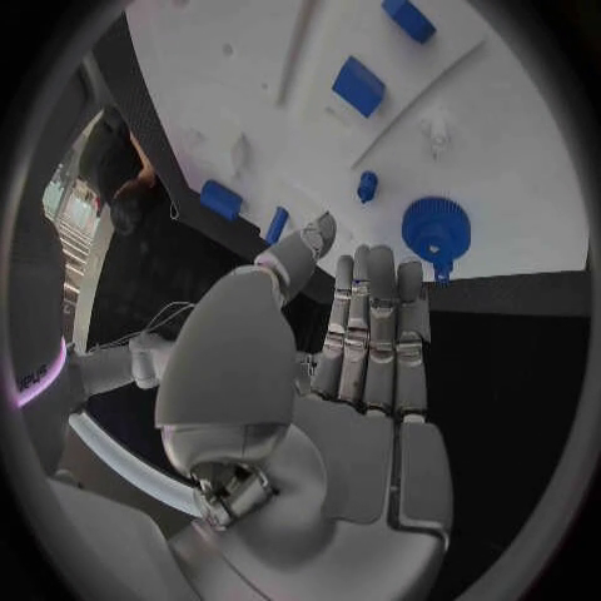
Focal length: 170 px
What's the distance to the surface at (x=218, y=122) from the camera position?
Roughly 0.109 m
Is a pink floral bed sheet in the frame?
No
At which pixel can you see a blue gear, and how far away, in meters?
(x=436, y=231), 0.100 m
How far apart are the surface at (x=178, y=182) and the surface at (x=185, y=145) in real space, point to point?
Roughly 0.189 m
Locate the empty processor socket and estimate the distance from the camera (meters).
Not in view
